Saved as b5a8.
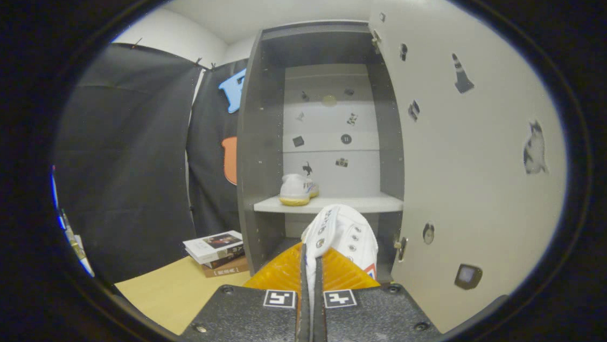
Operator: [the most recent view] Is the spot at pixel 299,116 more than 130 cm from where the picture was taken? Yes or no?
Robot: No.
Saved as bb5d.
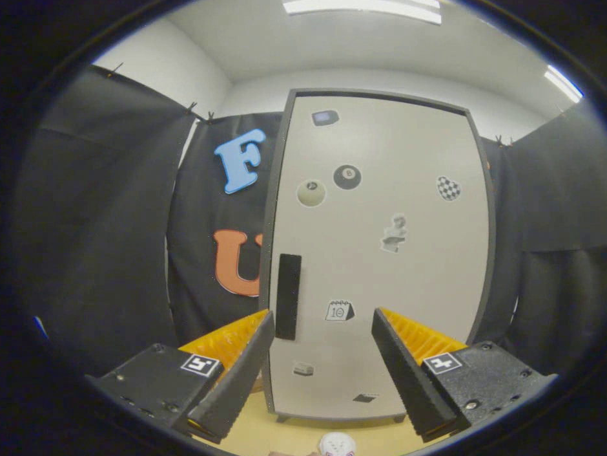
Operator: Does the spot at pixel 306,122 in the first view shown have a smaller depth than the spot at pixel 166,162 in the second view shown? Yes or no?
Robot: Yes.
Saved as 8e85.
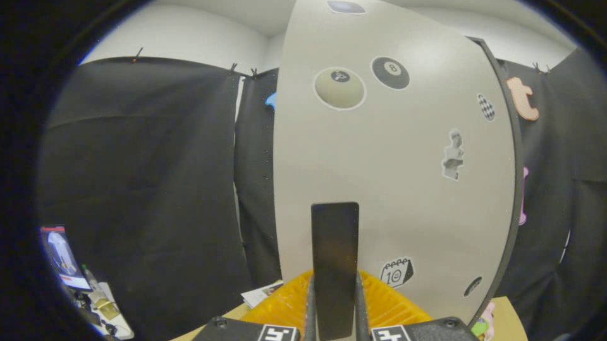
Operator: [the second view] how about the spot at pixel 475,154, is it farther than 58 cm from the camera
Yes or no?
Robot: No.
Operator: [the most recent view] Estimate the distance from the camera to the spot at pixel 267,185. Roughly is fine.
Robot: ~110 cm.
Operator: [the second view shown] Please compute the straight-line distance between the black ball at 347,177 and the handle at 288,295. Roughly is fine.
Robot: ~22 cm.
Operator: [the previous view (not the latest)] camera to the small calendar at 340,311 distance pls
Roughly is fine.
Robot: ~29 cm.
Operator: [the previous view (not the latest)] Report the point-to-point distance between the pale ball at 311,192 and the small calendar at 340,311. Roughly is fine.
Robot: ~21 cm.
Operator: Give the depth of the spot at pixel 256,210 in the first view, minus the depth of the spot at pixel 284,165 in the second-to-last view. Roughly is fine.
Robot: 5 cm.
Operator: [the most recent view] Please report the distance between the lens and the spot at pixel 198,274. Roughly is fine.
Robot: ~91 cm.
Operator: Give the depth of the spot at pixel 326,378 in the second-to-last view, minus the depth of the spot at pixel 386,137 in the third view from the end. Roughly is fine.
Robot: -18 cm.
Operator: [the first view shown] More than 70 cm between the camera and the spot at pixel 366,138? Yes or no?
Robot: No.
